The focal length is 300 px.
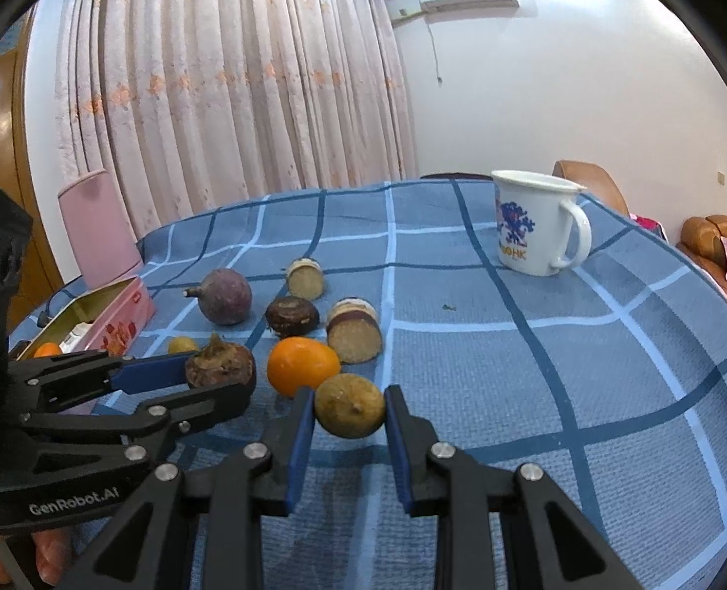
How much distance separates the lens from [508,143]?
1.974 metres

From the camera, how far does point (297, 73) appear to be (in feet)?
4.204

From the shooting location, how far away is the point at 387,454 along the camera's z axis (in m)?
0.121

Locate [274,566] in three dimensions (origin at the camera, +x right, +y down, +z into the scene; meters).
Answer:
(-0.034, 0.107, 0.077)

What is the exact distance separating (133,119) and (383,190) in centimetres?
110.2

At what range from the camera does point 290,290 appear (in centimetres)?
25.9

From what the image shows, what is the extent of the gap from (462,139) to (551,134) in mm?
770

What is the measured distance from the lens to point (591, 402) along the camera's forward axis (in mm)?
126

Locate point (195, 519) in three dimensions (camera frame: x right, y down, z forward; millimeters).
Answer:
(-45, 61, 54)

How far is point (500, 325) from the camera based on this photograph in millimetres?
202

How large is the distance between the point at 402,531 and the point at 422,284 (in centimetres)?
20.4

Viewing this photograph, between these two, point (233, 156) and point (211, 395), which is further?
point (233, 156)

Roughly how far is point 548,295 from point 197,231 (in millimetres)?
538

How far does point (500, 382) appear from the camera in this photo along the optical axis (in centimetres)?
15.4

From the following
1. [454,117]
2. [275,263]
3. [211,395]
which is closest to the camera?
[211,395]

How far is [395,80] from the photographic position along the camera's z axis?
6.444 feet

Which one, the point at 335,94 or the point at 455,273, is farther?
the point at 335,94

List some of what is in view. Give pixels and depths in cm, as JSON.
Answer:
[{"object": "small tan round fruit", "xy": [349, 405], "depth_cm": 10.1}]
